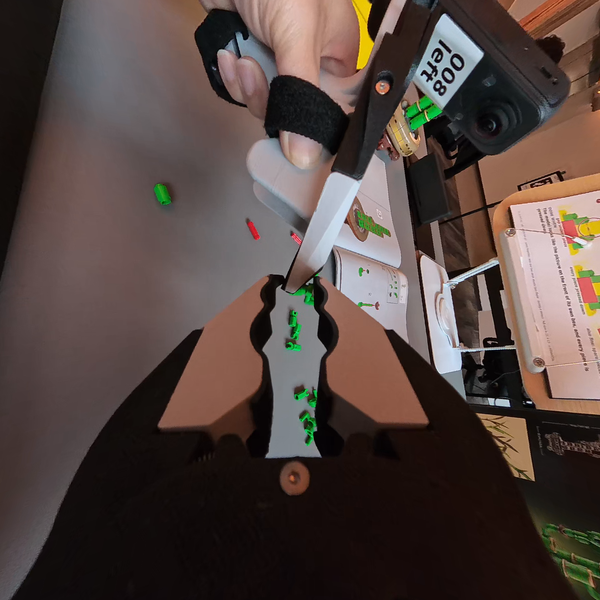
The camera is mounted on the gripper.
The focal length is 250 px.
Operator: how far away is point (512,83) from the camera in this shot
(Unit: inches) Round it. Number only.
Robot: 5
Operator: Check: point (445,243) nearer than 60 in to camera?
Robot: no
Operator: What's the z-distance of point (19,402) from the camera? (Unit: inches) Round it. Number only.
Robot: 4
